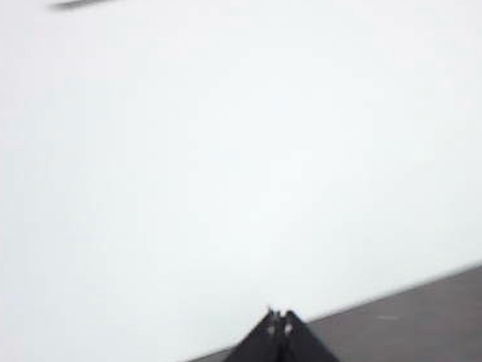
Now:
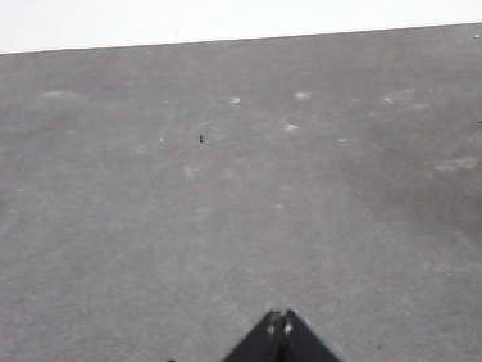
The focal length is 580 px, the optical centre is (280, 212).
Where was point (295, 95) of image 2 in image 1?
out of view
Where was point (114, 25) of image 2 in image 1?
out of view
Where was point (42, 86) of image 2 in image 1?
out of view
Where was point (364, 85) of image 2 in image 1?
out of view
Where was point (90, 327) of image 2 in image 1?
out of view
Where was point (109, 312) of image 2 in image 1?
out of view
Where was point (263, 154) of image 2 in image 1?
out of view
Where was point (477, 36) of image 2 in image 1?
[383, 323]
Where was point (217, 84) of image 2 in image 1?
out of view
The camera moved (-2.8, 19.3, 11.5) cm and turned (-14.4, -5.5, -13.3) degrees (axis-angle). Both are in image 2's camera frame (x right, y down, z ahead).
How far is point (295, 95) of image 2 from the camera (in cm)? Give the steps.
Same point in image 1: out of view, so can't triangulate
Depth: about 56.0 cm
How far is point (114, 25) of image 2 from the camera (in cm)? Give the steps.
Same point in image 1: out of view, so can't triangulate
Depth: about 70.6 cm
